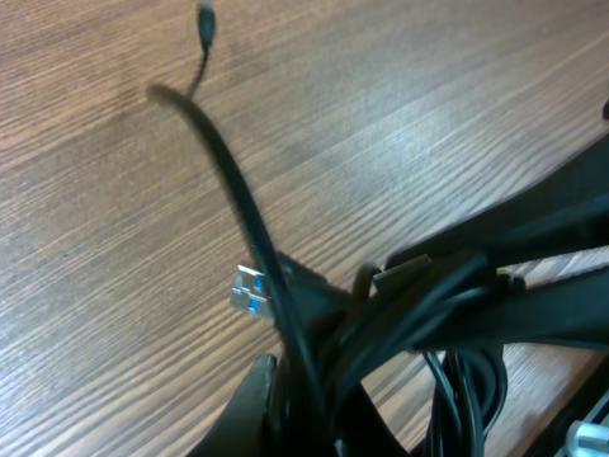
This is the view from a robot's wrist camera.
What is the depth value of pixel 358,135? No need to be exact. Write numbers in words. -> Twenty-nine centimetres
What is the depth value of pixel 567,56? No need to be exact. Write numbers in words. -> Thirty-seven centimetres
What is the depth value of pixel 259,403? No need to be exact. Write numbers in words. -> Seven centimetres
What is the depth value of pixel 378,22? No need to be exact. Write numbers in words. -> Thirty-one centimetres
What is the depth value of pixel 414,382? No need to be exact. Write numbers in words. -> Twenty-eight centimetres
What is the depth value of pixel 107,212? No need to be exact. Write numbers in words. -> Twenty-three centimetres
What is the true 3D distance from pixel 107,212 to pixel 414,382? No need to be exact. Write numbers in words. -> Twenty-three centimetres
